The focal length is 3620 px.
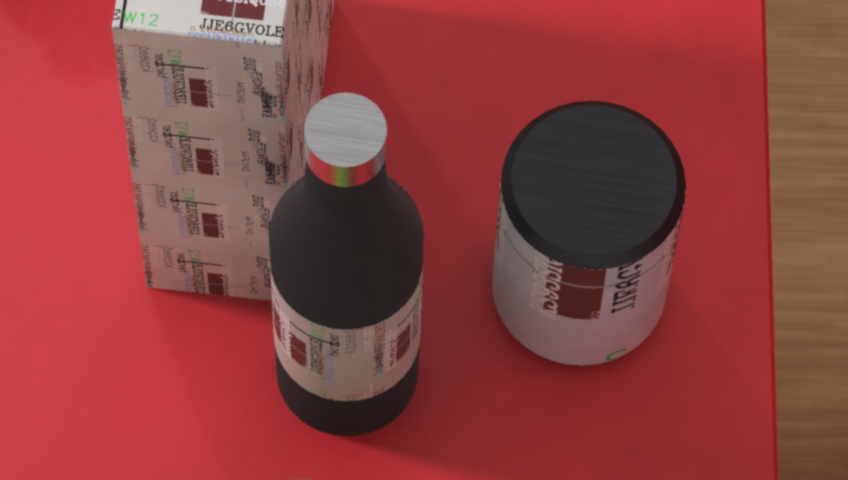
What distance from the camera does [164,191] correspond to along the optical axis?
1446 millimetres

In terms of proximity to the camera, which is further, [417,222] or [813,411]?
[813,411]

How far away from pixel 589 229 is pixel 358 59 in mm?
194

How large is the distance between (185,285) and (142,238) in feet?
0.154

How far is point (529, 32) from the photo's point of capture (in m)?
1.591

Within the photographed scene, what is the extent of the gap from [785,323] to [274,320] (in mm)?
1014

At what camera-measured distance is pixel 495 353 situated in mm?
1528

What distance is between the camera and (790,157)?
97.39 inches

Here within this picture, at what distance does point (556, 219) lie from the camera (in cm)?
143.3

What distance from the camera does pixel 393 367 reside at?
1.460 metres

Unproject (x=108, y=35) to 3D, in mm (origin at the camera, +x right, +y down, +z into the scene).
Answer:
(-138, -90, 1587)

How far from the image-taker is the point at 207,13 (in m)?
1.323

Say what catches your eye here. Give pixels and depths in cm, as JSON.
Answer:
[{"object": "can", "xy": [586, 232], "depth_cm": 143.1}]

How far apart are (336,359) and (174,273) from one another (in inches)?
4.55

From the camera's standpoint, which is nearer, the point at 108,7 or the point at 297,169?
the point at 297,169

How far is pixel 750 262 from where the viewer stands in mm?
1547

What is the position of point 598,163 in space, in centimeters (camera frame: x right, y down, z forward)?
(7.0, -3.1, 144.3)
